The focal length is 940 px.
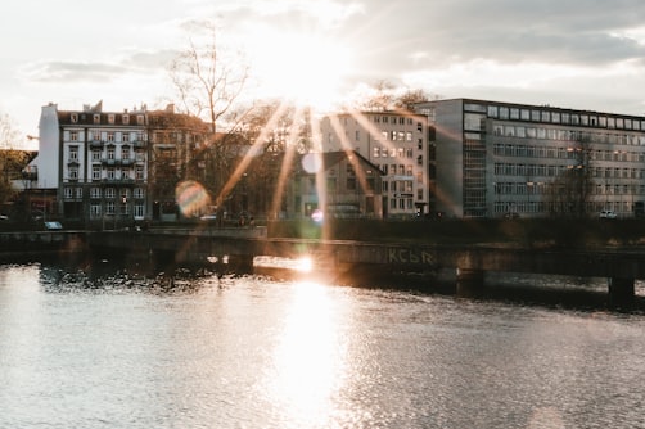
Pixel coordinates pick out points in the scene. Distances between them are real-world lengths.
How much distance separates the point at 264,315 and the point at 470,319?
8262 millimetres

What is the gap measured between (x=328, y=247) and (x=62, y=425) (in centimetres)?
4034

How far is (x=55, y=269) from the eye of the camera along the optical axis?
65.8 meters

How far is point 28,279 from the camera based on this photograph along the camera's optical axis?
56.9 meters

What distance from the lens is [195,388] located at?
23.2 m

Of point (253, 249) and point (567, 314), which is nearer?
point (567, 314)

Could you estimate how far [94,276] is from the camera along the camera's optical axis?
59.5m

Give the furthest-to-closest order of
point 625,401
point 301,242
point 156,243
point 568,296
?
point 156,243, point 301,242, point 568,296, point 625,401

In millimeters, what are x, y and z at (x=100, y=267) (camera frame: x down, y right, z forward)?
(3775, -15885, 67595)

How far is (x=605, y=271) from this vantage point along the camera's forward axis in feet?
144

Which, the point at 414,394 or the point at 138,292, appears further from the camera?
the point at 138,292

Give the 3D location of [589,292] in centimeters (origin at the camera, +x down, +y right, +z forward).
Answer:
(385, 1334, 4761)

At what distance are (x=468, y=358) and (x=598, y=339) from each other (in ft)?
20.2

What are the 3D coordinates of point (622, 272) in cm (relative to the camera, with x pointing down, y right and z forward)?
(265, 1382, 4374)

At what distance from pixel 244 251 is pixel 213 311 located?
86.3 ft

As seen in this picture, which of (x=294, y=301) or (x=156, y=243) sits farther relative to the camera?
(x=156, y=243)

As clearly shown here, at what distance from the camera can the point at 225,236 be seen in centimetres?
7125

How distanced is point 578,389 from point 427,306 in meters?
18.9

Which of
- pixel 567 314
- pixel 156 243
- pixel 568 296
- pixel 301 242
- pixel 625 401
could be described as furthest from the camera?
pixel 156 243

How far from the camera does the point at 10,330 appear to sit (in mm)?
33844

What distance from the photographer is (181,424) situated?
1953 centimetres

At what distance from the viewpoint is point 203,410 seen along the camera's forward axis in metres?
20.9

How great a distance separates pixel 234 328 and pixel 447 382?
12387 millimetres
